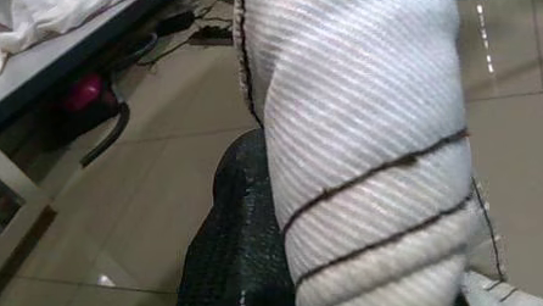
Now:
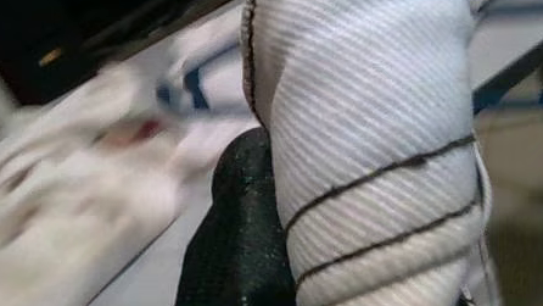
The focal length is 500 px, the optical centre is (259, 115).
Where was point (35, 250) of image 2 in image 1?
out of view
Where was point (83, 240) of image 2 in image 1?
out of view
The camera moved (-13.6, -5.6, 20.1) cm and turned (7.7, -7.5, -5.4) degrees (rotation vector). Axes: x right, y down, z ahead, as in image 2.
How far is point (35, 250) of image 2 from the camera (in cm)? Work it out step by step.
Same point in image 1: out of view, so can't triangulate
Depth by eye ≈ 32.0 cm
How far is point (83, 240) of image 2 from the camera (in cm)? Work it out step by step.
Same point in image 1: out of view, so can't triangulate
Depth by eye ≈ 31.4 cm
